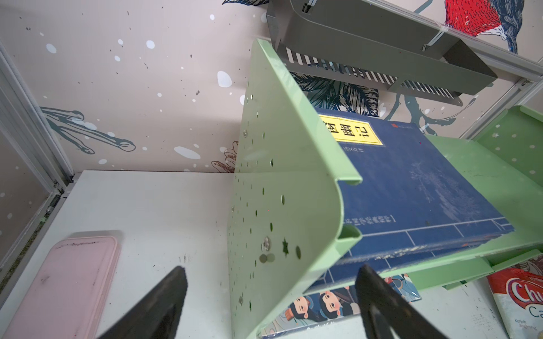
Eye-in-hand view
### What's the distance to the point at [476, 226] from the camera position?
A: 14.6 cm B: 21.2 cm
A

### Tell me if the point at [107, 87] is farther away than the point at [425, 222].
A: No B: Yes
B

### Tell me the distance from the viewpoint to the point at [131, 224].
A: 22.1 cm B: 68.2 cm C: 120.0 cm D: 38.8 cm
D

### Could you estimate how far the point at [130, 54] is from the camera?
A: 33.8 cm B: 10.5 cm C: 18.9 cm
A

